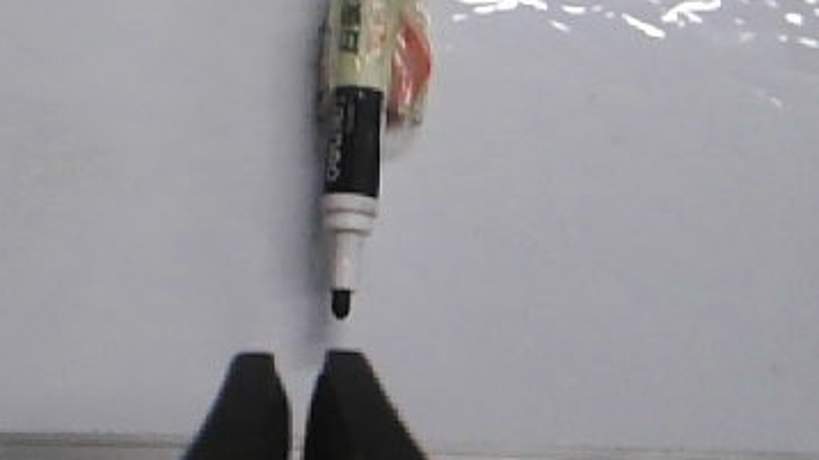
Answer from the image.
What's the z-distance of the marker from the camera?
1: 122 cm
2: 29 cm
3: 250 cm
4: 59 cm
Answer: 2
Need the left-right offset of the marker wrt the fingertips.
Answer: Right by 2 cm.
